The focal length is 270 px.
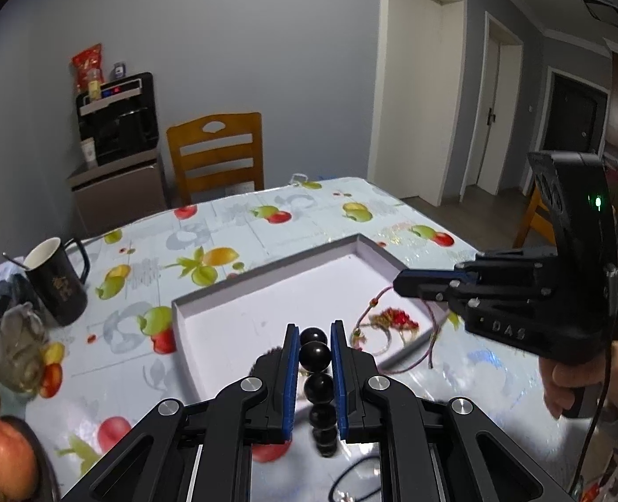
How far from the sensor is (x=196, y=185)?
1101 mm

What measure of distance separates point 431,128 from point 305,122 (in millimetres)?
1233

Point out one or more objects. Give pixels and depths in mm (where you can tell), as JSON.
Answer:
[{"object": "wooden chair", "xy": [216, 154], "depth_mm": 1089}, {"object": "black cord necklace", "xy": [355, 481]}, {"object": "apple", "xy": [2, 459]}, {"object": "black mug", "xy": [58, 282]}, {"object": "black bead bracelet", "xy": [318, 381]}]

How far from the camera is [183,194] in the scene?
1098 millimetres

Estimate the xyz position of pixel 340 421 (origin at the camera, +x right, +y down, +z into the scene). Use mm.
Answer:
(8, 47, 64)

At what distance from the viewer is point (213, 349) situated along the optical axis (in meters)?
0.29

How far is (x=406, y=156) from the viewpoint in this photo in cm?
201.8

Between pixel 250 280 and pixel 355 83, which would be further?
pixel 355 83

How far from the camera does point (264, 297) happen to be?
358mm

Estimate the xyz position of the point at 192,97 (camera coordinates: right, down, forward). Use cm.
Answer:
(-57.3, -75.7, 109.4)

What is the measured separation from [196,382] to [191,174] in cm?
108.9

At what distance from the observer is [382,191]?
0.67 metres

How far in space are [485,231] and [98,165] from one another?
269.2cm

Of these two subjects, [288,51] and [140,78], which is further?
[288,51]

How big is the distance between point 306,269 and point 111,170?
941 mm

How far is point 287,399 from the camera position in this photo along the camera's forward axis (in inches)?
2.81

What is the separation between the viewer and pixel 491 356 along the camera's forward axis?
271mm

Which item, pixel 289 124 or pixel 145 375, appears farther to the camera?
pixel 289 124
